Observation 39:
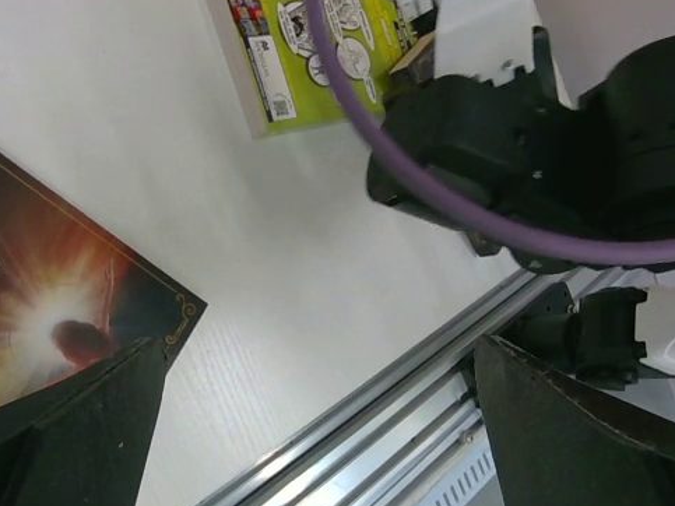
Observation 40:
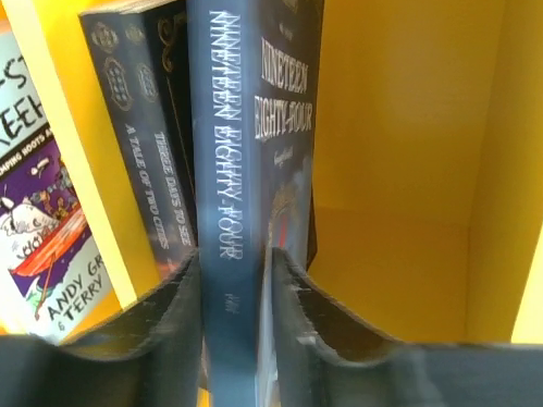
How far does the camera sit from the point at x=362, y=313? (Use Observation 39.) roughly 0.477 meters
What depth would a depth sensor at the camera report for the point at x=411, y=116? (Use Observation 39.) roughly 0.244 meters
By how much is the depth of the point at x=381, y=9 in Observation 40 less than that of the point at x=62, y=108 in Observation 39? 0.063 meters
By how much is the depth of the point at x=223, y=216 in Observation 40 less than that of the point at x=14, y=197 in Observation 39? 0.213 meters
